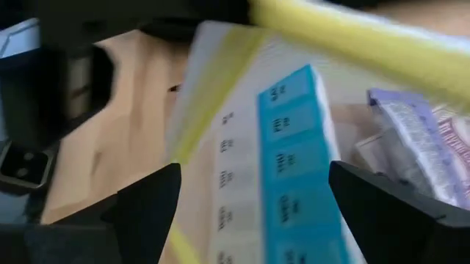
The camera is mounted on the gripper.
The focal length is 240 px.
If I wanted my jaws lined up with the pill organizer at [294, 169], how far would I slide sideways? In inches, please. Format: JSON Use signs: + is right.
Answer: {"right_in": 0.9}
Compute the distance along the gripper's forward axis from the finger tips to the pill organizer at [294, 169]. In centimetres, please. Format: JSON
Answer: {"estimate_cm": 2.3}
